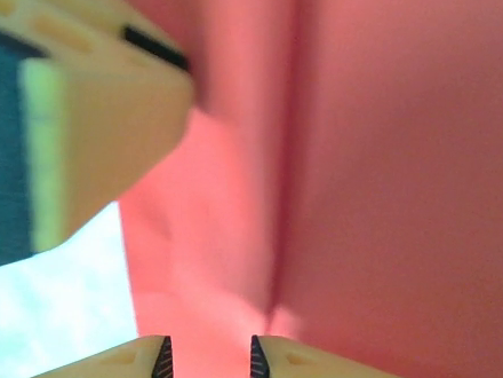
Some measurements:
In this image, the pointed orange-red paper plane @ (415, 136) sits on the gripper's right.
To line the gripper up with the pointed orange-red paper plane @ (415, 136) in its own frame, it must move 0.05 m up.
